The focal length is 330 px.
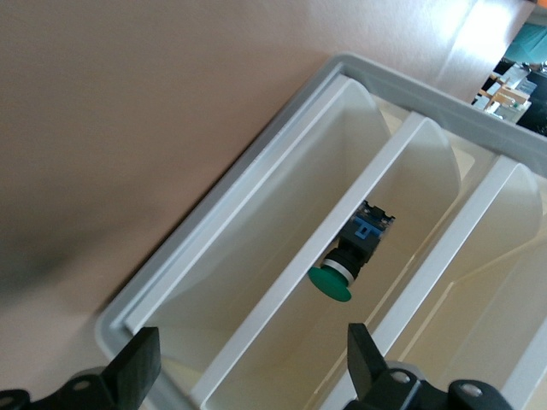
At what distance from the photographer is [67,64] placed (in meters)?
0.12

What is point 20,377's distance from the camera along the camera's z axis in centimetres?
20.6

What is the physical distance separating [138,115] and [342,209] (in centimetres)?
13.9

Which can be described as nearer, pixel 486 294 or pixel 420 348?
pixel 486 294

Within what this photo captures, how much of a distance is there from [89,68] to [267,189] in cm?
14.6

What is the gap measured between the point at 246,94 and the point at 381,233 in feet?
0.47

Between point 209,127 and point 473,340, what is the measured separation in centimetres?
26.2

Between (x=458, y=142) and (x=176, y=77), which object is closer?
(x=176, y=77)

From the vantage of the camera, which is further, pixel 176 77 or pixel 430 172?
pixel 430 172

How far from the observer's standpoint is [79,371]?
0.827 ft

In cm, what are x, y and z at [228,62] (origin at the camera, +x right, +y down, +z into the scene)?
(-2.7, -8.2, 18.6)

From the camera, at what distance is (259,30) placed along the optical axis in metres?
0.19

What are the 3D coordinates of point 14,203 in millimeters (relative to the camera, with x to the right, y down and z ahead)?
(-111, -2, 139)

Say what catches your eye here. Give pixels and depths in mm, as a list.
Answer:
- button (350,252): 256 mm

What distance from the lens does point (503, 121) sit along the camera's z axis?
0.725 feet

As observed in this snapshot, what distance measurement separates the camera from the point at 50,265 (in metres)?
0.17

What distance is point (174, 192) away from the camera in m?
0.22

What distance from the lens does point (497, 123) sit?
0.22 metres
